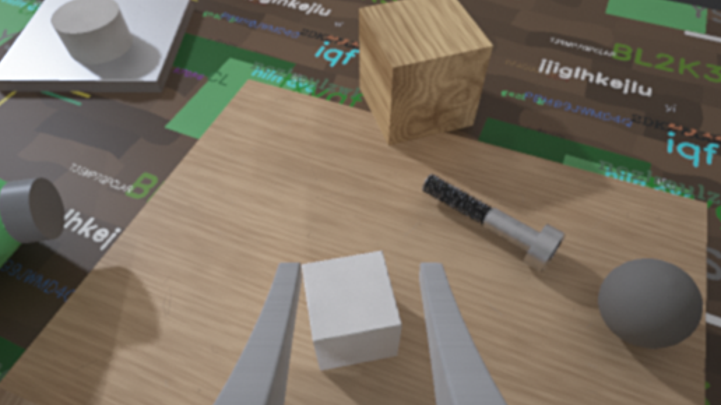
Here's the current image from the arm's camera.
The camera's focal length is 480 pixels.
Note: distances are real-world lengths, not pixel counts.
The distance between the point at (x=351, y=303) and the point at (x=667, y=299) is 12.8 centimetres.
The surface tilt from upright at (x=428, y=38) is 90 deg.
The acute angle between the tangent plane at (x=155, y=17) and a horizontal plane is 0 deg.
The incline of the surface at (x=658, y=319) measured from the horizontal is 50 deg.
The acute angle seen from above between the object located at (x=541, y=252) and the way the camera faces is 51 deg.
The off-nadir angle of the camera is 38 deg.
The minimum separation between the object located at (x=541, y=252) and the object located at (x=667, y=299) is 2.4 centimetres.
